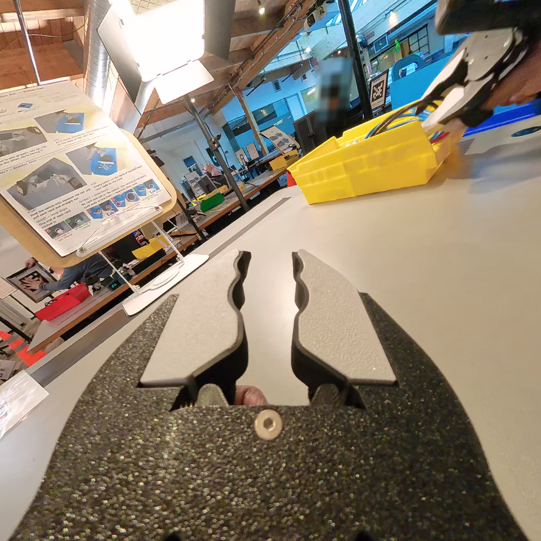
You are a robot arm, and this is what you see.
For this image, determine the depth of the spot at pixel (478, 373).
about 14.1cm

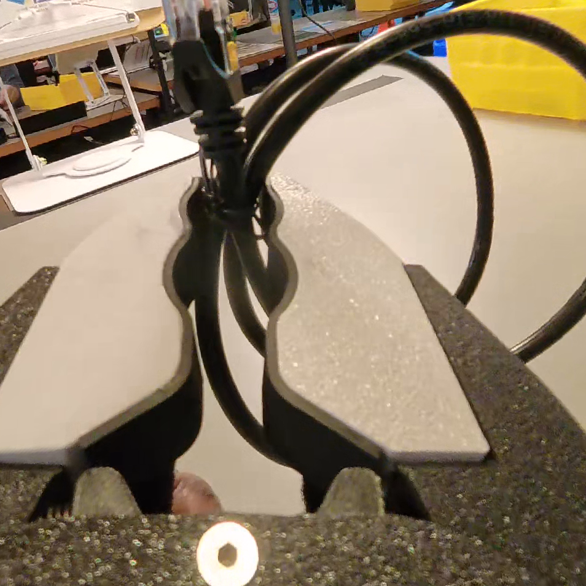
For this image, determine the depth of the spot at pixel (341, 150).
about 50.8cm

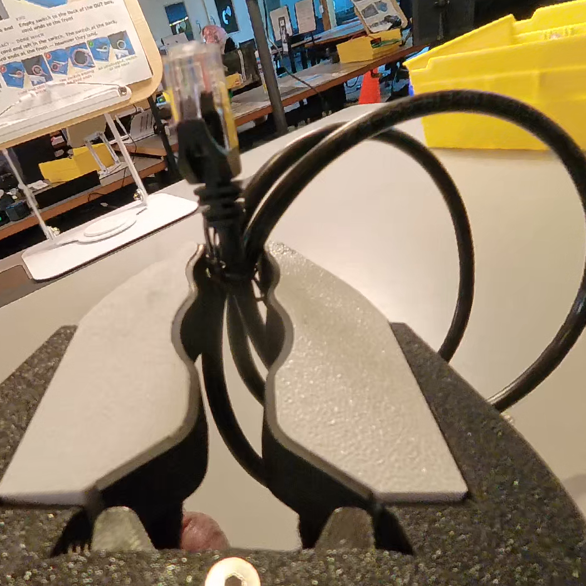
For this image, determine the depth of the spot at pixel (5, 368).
about 34.0cm

